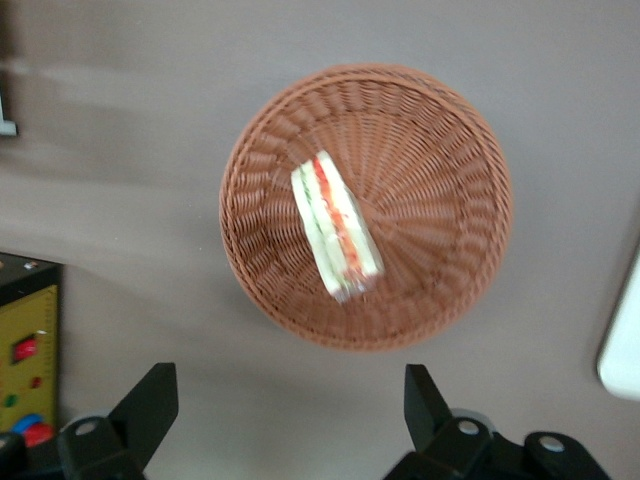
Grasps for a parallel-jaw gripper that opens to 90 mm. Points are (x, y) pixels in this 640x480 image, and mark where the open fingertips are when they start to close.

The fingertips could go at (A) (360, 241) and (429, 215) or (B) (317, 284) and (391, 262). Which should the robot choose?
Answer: B

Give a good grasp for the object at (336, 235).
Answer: [[309, 260], [376, 236]]

